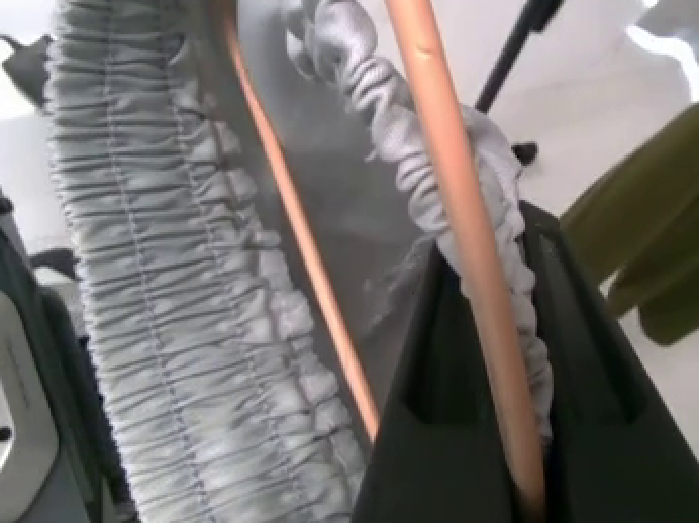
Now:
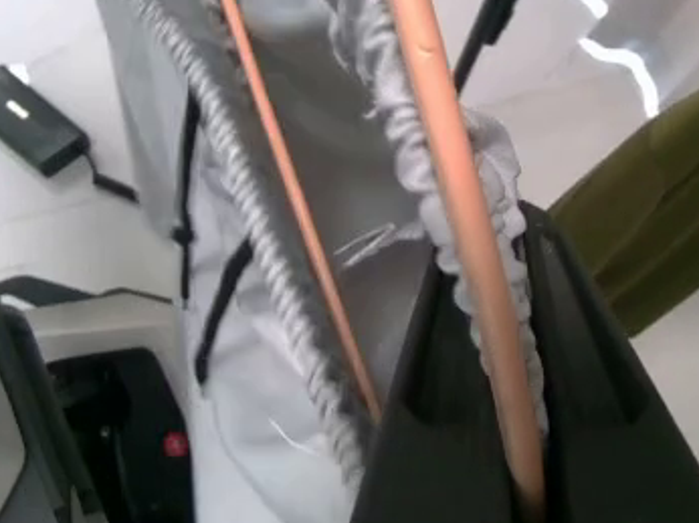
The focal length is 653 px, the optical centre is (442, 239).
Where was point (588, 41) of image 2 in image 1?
[637, 29]
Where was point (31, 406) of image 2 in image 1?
[65, 398]
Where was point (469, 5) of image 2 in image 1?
out of view
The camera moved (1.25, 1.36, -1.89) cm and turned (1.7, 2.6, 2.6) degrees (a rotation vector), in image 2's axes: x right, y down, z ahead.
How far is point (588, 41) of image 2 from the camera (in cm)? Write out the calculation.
In image 1: (637, 29)
Lens distortion: small
Without the rotation = (637, 29) rotated by (-1.7, -2.6, -2.6) degrees = (594, 45)
Shift in x = 594 - 588 = 6 px, too small to triangulate
Estimated depth ≈ 160.9 cm
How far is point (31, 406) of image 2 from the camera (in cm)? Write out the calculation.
In image 1: (65, 398)
Lens distortion: too large to triangulate
Estimated depth ≈ 36.6 cm
